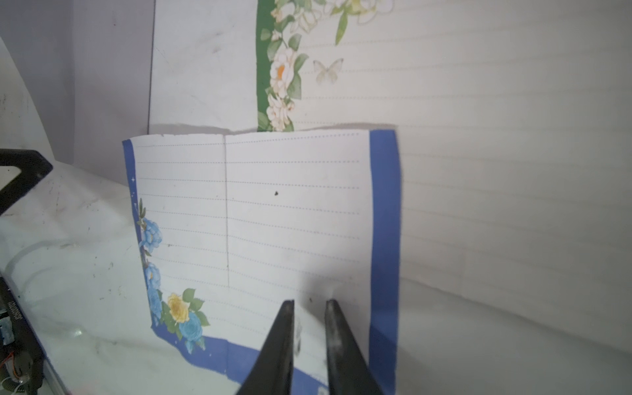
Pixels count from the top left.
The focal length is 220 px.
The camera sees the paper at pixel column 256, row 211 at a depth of 10.9 centimetres.
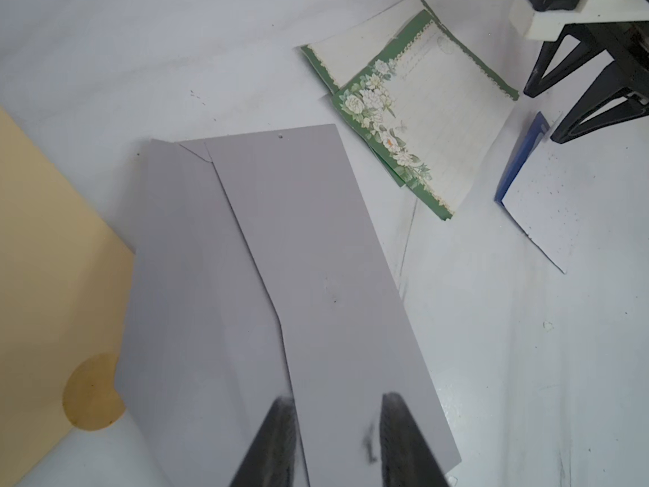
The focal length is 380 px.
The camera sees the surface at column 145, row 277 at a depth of 20.1 centimetres.
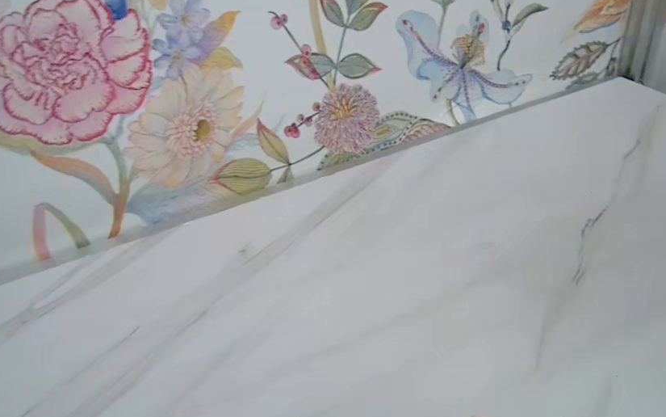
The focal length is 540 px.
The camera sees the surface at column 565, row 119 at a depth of 68.5 centimetres.
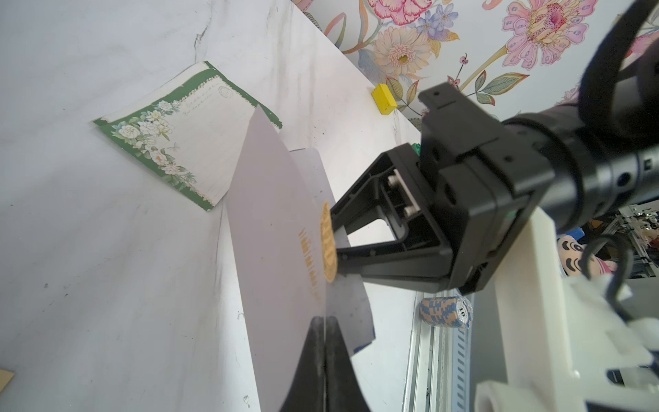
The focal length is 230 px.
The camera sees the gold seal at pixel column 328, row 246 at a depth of 10.7 centimetres.
